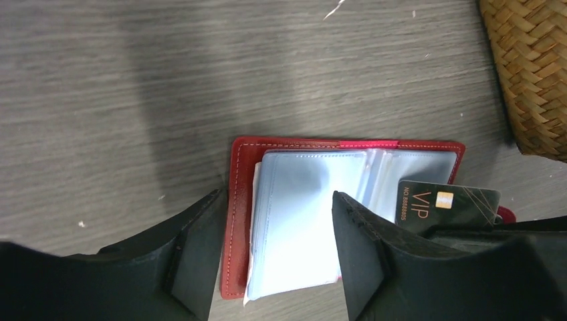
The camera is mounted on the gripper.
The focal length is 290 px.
* **fingertip closer (the woven brown tray @ (526, 23) or the dark credit card @ (436, 205)):** The dark credit card.
